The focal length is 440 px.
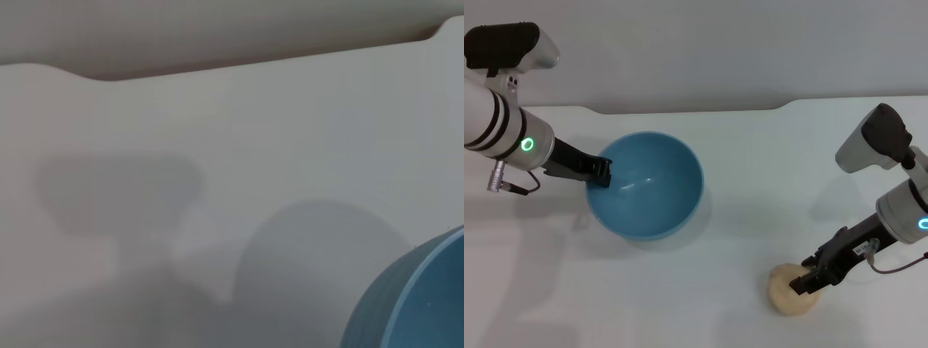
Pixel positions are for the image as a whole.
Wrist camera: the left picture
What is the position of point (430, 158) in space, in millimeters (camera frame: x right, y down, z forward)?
(169, -15, 369)

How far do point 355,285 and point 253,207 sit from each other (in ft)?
0.29

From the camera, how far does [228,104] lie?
34.7cm

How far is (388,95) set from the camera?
0.39m

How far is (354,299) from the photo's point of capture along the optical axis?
11.82 inches

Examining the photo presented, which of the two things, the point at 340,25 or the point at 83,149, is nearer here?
the point at 83,149

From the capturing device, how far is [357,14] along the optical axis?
1.349 feet

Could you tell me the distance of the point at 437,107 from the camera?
397 mm

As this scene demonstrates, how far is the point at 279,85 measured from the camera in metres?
0.37

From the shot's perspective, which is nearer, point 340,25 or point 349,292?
point 349,292

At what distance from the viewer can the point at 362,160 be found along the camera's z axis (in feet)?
1.16

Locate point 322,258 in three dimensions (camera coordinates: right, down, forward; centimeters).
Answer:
(6.6, 5.7, 30.8)

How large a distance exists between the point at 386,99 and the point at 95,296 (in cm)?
28.5

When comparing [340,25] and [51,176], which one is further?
[340,25]

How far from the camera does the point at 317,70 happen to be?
38.6 cm

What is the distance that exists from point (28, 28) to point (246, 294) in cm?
23.6

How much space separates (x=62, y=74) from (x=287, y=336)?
242mm

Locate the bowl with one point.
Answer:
(413, 300)
